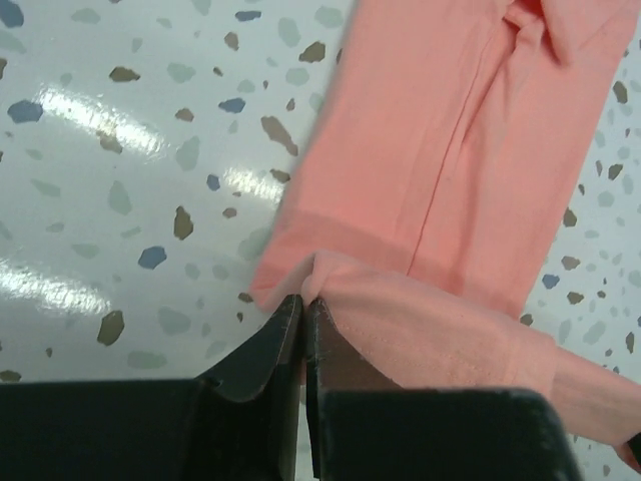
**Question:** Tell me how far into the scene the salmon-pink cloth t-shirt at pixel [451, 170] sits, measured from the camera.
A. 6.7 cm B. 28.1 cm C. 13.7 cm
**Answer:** B. 28.1 cm

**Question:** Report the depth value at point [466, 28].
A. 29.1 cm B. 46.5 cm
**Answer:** A. 29.1 cm

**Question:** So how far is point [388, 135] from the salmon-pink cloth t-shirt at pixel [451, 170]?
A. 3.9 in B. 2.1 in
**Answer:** B. 2.1 in

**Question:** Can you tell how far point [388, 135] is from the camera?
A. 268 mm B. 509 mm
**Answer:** A. 268 mm

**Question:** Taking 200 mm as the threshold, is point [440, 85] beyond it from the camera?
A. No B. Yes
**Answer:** B. Yes

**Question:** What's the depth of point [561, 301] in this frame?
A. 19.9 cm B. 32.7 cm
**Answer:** B. 32.7 cm

